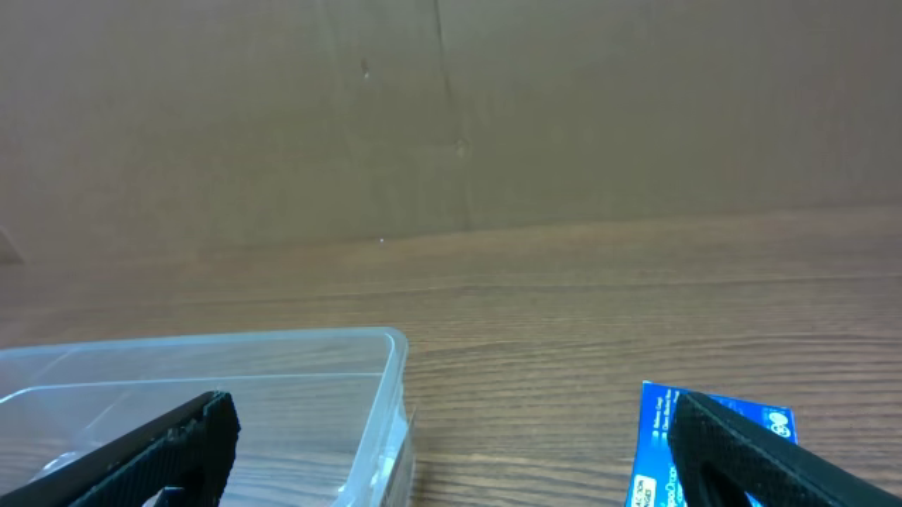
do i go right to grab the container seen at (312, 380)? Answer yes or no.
No
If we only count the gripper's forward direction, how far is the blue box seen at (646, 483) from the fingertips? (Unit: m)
Approx. 0.096 meters.
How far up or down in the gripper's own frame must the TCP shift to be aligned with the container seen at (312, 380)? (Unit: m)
Move the gripper 0.135 meters down.
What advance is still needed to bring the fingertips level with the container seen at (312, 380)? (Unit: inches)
6.7 inches more.
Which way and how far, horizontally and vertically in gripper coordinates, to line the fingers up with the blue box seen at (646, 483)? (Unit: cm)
Go 10.4 centimeters to the right and 13.9 centimeters down.
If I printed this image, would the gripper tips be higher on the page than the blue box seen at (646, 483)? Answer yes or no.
Yes.
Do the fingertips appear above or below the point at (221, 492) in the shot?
The fingertips appear above the point at (221, 492) in the shot.
